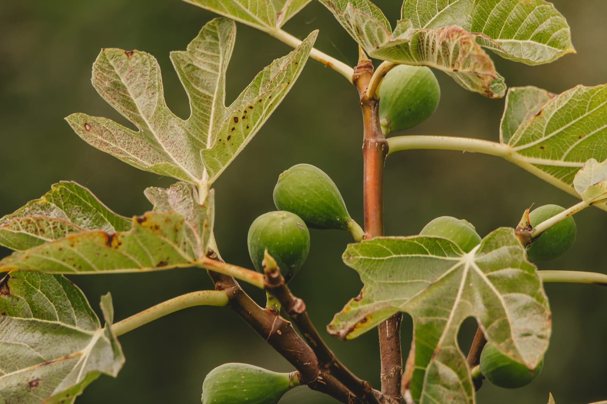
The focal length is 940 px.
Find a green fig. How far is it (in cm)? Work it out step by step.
Location: (314, 199)
Endpoints: (280, 175), (363, 234)
Size in the image = sqrt((363 - 280)**2 + (234 - 175)**2) = 102 px
Real size ~ 5.1 cm
Distance from the camera = focal length * real size / size in the image = 940 * 5.1 / 102 = 47.0 cm
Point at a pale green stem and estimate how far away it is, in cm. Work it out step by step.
Location: (170, 308)
Endpoints: (112, 328), (224, 291)
Size in the image = sqrt((224 - 112)**2 + (328 - 291)**2) = 118 px
Real size ~ 4.8 cm
Distance from the camera = focal length * real size / size in the image = 940 * 4.8 / 118 = 38.2 cm
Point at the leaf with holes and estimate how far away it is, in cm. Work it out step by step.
Location: (208, 105)
Endpoints: (76, 133), (299, 74)
Size in the image = sqrt((299 - 76)**2 + (133 - 74)**2) = 231 px
Real size ~ 11.1 cm
Distance from the camera = focal length * real size / size in the image = 940 * 11.1 / 231 = 45.2 cm
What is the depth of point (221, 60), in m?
0.465
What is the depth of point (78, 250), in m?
0.346
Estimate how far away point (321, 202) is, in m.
0.469
